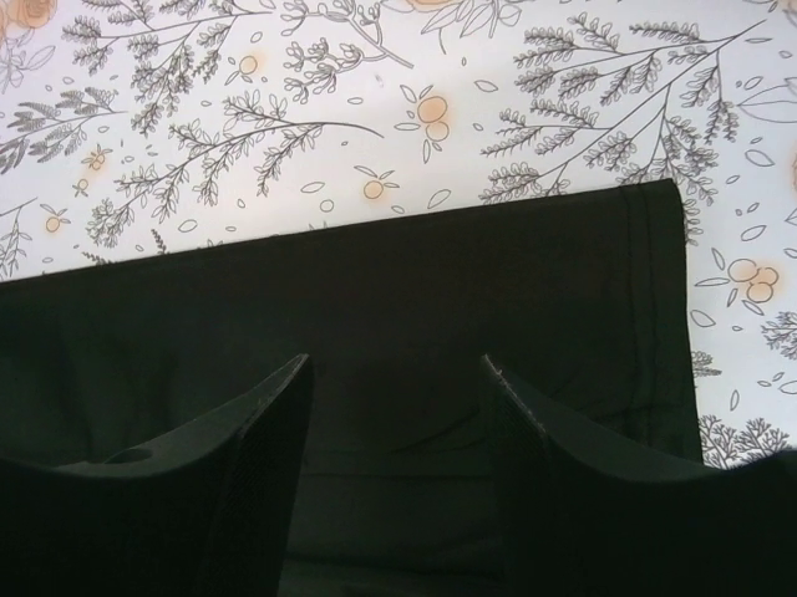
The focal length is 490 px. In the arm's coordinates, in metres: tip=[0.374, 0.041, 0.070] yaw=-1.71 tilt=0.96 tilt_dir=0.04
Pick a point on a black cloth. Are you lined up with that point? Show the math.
Black cloth: at (565, 286)
Where the gripper would land if lowered straight down: (426, 359)
Gap right in the picture ~ 0.054 m
Gap up in the picture ~ 0.028 m
Picture right, in the arm's axes = (cos(yaw), sin(yaw)) = (cos(-1.71), sin(-1.71)) = (-0.139, -0.990)
Picture up, in the arm's axes = (-sin(yaw), cos(yaw)) = (0.990, -0.139)
Move = gap right * picture right + gap up * picture up = 0.054 * (-0.139, -0.990) + 0.028 * (0.990, -0.139) = (0.020, -0.057) m
Goal = tip + move = (0.374, 0.041) + (0.020, -0.057) = (0.394, -0.016) m
Distance to move = sqrt(0.020**2 + (-0.057)**2) = 0.060 m
Lined up (within 0.02 m)? 0.060 >= 0.02, so no
